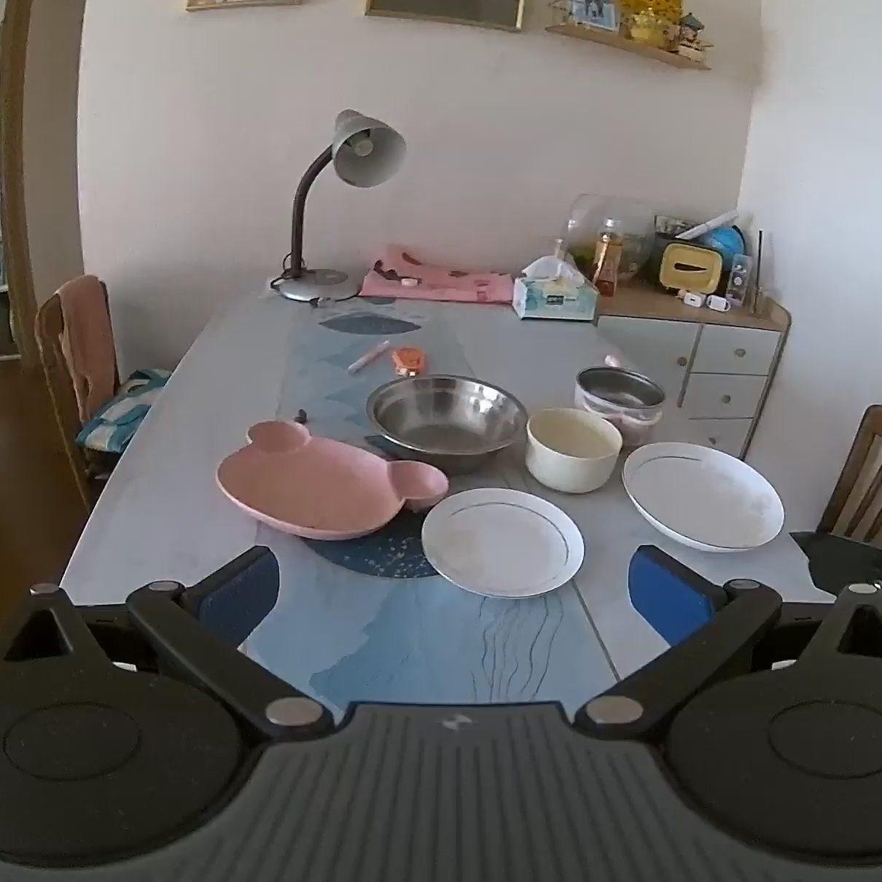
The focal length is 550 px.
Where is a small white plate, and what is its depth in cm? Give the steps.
Position in the image: (506, 544)
Edge pixels: (423, 543), (583, 543)
Size in pixels = 583 - 423 = 160 px
True size: about 15.5 cm
Distance from the camera = focal length * true size / size in pixels = 550 * 15.5 / 160 = 53.3 cm
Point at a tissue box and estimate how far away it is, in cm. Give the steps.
Position in the image: (539, 297)
Edge pixels: (513, 296), (596, 300)
Size in pixels = sqrt((596 - 513)^2 + (300 - 296)^2) = 83 px
True size: about 17.5 cm
Distance from the camera = focal length * true size / size in pixels = 550 * 17.5 / 83 = 116.0 cm
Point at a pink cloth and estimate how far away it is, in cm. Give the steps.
Position in the image: (397, 262)
Edge pixels: (371, 270), (512, 278)
Size in pixels = sqrt((512 - 371)^2 + (278 - 270)^2) = 141 px
True size: about 33.1 cm
Distance from the camera = focal length * true size / size in pixels = 550 * 33.1 / 141 = 129.1 cm
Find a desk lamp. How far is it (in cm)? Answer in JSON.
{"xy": [365, 153], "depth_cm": 93.9}
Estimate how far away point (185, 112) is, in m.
1.052
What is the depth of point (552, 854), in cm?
3.7
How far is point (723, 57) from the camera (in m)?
1.169
